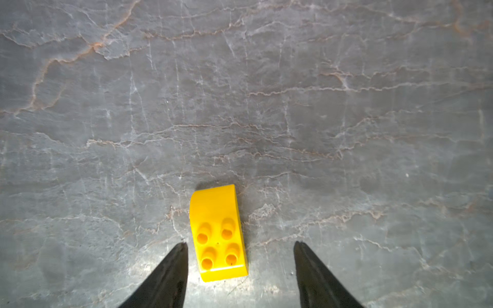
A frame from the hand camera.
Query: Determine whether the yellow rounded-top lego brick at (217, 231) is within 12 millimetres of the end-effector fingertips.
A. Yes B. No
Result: B
